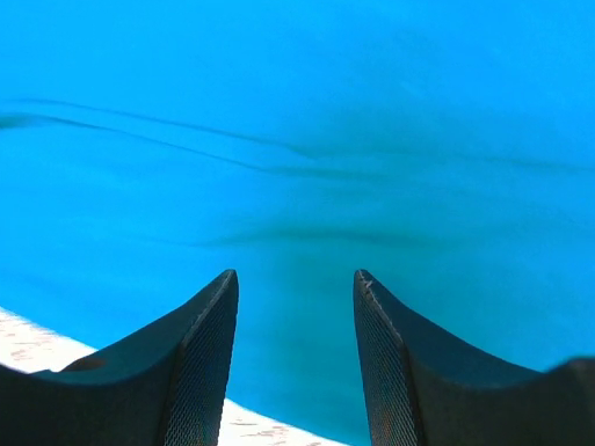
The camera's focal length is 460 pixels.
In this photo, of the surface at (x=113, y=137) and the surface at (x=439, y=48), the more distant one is the surface at (x=113, y=137).
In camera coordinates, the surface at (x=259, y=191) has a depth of one hundred ninety millimetres.
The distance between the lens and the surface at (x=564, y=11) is one hundred forty-three millimetres.
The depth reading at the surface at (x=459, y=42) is one hundred fifty-four millimetres.
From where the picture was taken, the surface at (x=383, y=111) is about one hundred sixty-seven millimetres away.
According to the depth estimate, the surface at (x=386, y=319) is ninety-nine millimetres from the camera.
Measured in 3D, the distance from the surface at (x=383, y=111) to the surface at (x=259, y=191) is fifty-nine millimetres.
